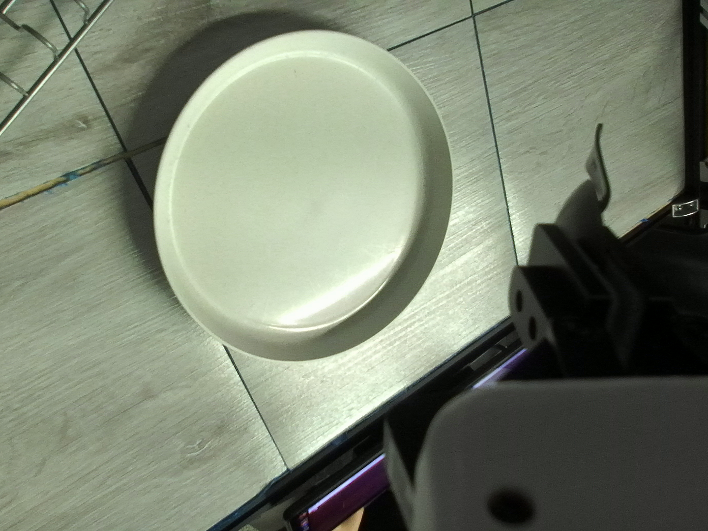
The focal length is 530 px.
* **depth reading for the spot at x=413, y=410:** 0.10m
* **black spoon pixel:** no black spoon in view
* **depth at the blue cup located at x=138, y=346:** not in this picture
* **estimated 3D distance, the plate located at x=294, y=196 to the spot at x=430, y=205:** 0.13m
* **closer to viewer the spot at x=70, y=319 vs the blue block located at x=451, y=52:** can't see any blue block
